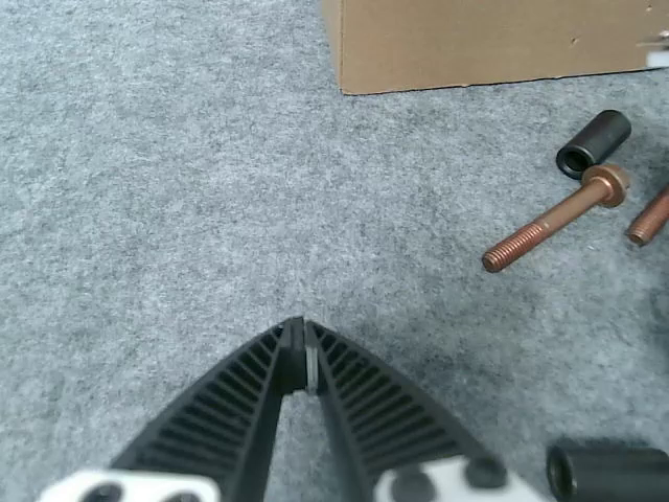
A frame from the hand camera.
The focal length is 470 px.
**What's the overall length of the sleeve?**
About 38 mm

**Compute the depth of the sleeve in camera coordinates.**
About 212 mm

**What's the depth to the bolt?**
About 200 mm

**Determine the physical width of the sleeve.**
About 17 mm

